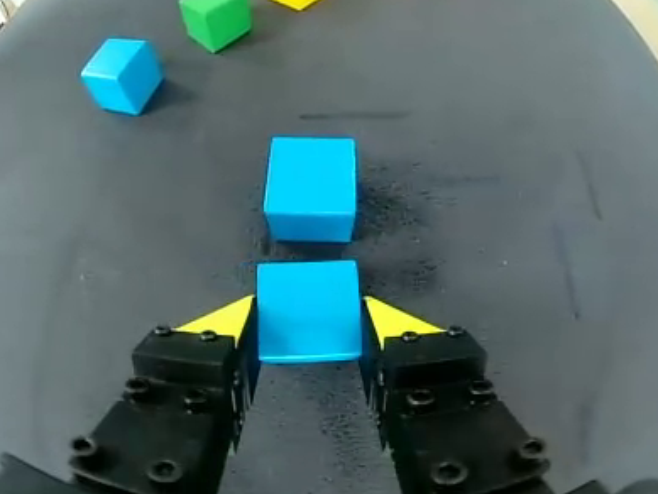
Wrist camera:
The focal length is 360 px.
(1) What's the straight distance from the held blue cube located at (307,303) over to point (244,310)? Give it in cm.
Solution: 1.9 cm
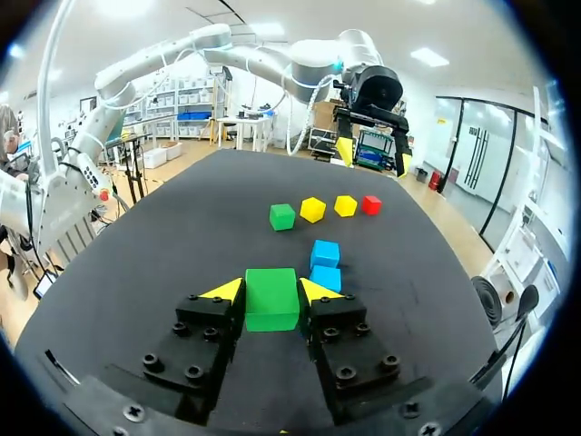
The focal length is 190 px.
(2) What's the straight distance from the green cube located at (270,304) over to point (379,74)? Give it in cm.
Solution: 29.7 cm
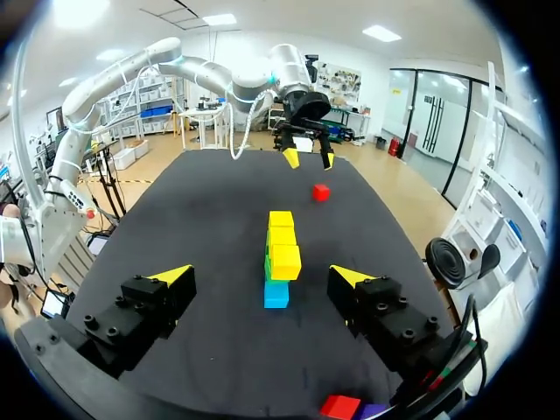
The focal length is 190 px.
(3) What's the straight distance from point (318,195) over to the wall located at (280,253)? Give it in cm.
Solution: 28.2 cm
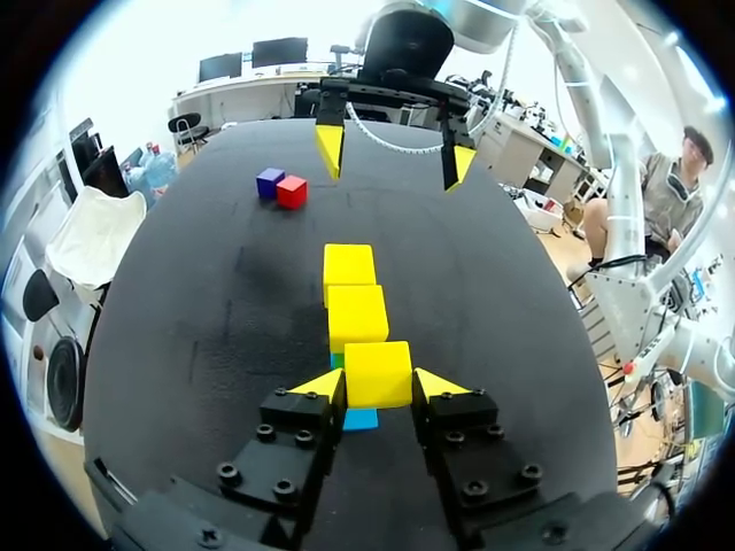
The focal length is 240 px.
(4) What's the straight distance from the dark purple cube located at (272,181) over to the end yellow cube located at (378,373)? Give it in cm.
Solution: 28.7 cm
